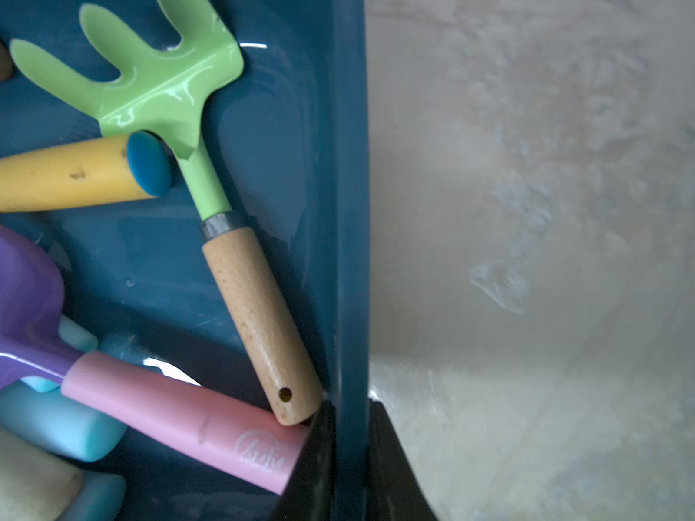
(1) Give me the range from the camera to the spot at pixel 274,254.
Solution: about 130 mm
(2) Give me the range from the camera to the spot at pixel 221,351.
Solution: about 134 mm
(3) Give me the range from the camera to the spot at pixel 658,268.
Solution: about 142 mm
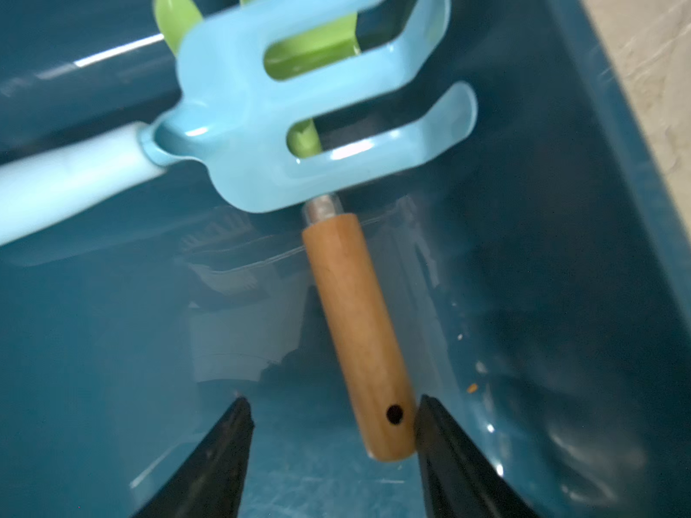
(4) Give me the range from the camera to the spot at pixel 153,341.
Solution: about 114 mm
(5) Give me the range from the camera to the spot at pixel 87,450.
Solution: about 111 mm
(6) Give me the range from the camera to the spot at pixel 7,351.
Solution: about 109 mm
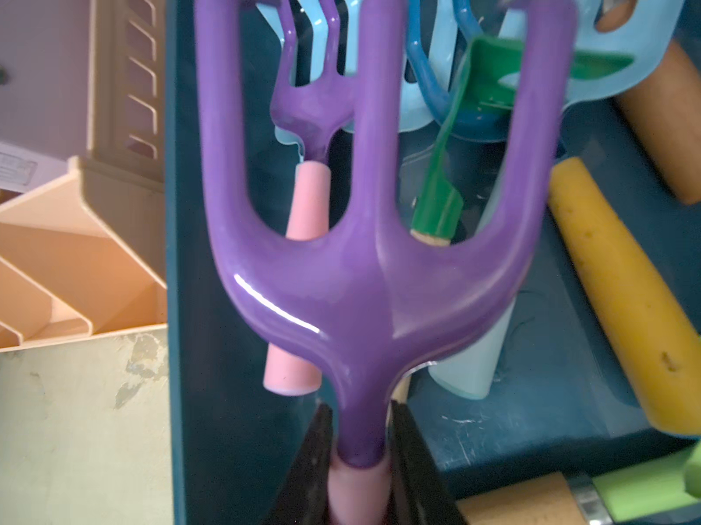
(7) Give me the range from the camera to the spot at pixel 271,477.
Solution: about 150 mm
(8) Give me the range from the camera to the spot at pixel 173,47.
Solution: about 144 mm
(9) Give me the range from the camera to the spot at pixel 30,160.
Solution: about 136 mm
